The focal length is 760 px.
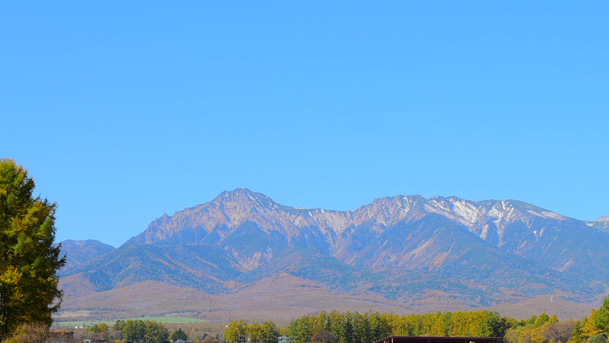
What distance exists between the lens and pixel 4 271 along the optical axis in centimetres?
4660

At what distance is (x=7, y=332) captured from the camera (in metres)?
48.9

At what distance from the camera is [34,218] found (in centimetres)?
4715

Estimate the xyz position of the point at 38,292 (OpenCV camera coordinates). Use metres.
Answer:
(-16.01, 7.41, 48.10)

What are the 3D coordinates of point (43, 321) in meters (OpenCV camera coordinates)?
(-16.36, 9.56, 49.96)

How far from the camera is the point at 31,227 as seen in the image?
47.6 m

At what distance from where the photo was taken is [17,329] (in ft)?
156

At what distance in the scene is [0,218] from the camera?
154 feet

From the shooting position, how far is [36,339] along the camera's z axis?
46780mm

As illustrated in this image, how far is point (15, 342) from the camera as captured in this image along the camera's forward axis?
149 ft

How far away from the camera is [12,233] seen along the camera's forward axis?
46989mm
